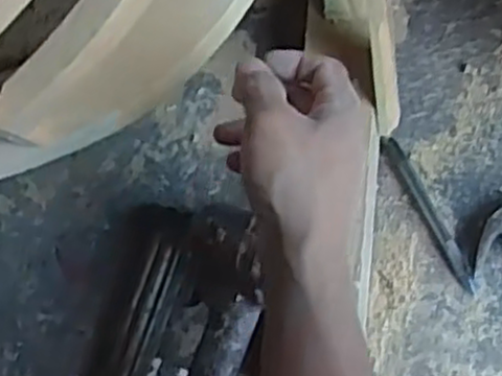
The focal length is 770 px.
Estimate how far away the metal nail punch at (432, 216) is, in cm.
61.0
